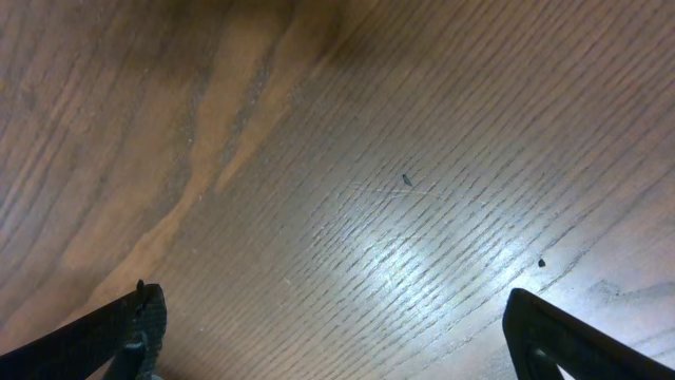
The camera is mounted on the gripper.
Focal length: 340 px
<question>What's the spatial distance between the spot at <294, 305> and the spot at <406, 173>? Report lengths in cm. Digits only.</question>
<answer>10.1</answer>
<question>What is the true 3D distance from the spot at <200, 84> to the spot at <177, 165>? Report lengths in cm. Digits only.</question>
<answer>4.4</answer>
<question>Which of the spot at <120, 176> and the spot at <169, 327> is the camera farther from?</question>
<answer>spot at <169, 327></answer>
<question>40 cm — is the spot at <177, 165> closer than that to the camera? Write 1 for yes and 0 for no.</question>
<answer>1</answer>
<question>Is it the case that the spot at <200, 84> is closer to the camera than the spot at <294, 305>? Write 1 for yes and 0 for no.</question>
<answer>1</answer>
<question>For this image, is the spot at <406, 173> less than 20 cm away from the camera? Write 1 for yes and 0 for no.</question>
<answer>1</answer>
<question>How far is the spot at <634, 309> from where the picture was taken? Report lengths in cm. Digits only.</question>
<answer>18.3</answer>
